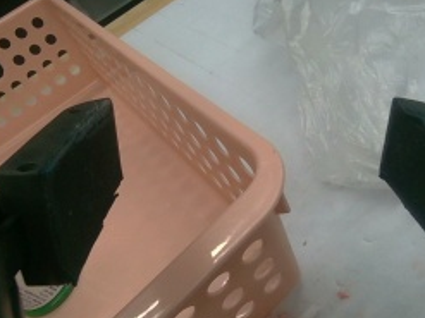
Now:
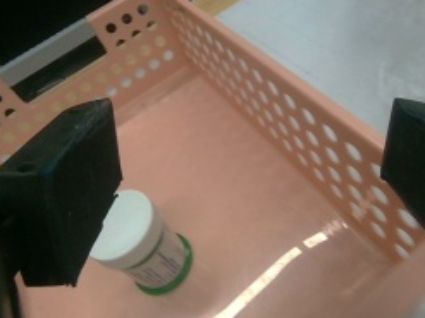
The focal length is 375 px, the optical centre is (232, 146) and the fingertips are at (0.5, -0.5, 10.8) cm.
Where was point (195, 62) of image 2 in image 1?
[101, 74]
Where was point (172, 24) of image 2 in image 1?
[72, 37]
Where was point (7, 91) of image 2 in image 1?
out of view
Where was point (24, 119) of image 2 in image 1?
out of view
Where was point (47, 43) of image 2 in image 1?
out of view
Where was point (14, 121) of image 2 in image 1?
out of view
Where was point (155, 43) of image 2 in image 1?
[57, 57]
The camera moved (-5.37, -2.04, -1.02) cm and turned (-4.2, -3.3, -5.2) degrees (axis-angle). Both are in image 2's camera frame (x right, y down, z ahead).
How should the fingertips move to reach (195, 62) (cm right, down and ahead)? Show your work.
In image 1: (101, 74)
Lens distortion: small
Without the rotation = (101, 74) rotated by (4.2, 3.3, 5.2) degrees = (131, 36)
Parallax in x = 131 − 195 = -64 px
Pixels from centre = 131 − 232 = -101 px
Depth = (focal length × move right − pixels from centre × move ahead) / parallax = (375 × (-5.37) − (-101) × (-1.02)) / (-64) = (-2013.75 − 103.02) / (-64) = -2116.77 / (-64) = 33.1 cm
Right of the camera = (x − centre x) × depth / focal length = (195 − 232) × 33.1 / 375 = -3.3 cm
Down from the camera = (y − centre y) × depth / focal length = (62 − 146) × 33.1 / 375 = -7.4 cm
Offset = (right, down, depth) − fingertips = (-3.3, -7.4, 33.1) − (0.5, -0.5, 10.8) = (-3.8, -6.9, 22.3) cm
Between the fingers? no
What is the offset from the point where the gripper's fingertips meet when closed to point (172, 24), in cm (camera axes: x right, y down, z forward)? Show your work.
In image 1: (72, 37)
Lens distortion: small
Without the rotation = (72, 37) rotated by (4.2, 3.3, 5.2) degrees = (105, -4)
Parallax in x = 105 − 172 = -67 px
Pixels from centre = 105 − 232 = -127 px
Depth = (focal length × move right − pixels from centre × move ahead) / parallax = (375 × (-5.37) − (-127) × (-1.02)) / (-67) = (-2013.75 − 129.54) / (-67) = -2143.29 / (-67) = 32.0 cm
Right of the camera = (x − centre x) × depth / focal length = (172 − 232) × 32.0 / 375 = -5.1 cm
Down from the camera = (y − centre y) × depth / focal length = (24 − 146) × 32.0 / 375 = -10.4 cm
Offset = (right, down, depth) − fingertips = (-5.1, -10.4, 32.0) − (0.5, -0.5, 10.8) = (-5.6, -9.9, 21.2) cm
Between the fingers? no
